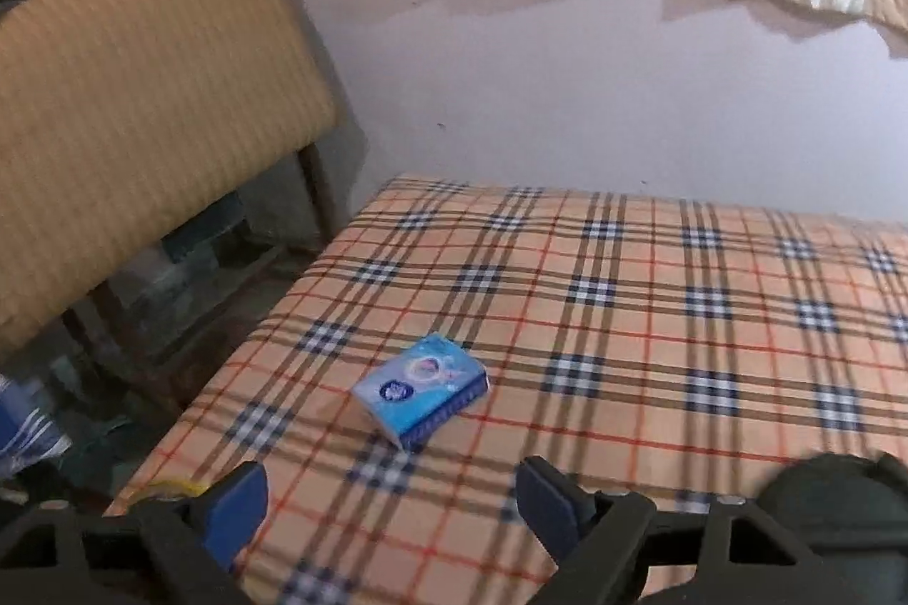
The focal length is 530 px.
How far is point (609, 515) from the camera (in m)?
0.083
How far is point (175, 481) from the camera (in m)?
0.324
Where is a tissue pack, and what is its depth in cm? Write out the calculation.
Location: (421, 387)
Edges: (377, 423), (467, 351)
Size in pixels = sqrt((467 - 377)^2 + (423 - 351)^2) = 115 px
Physical size: about 7.3 cm
Depth = focal length * physical size / size in pixels = 530 * 7.3 / 115 = 33.6 cm
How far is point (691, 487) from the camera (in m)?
0.251
